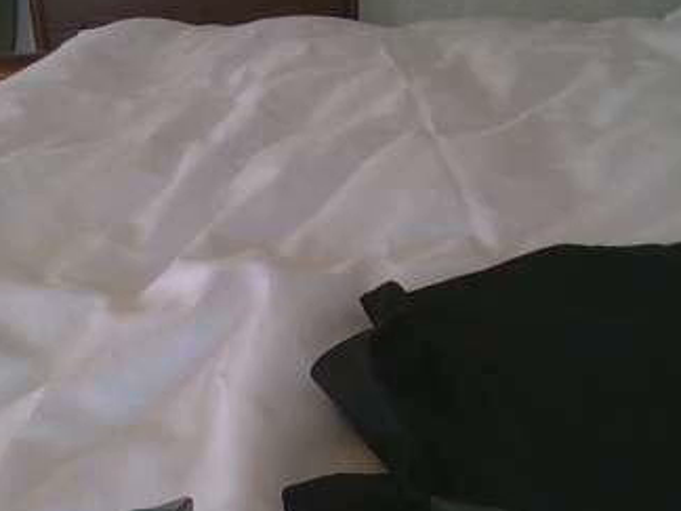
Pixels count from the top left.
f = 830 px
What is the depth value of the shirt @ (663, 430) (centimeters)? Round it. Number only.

29

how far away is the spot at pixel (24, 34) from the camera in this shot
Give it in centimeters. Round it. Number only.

304

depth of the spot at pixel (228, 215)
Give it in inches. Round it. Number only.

21

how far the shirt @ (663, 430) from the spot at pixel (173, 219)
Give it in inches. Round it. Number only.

13

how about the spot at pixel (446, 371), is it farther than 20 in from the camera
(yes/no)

no

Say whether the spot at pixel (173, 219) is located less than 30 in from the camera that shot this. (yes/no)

yes

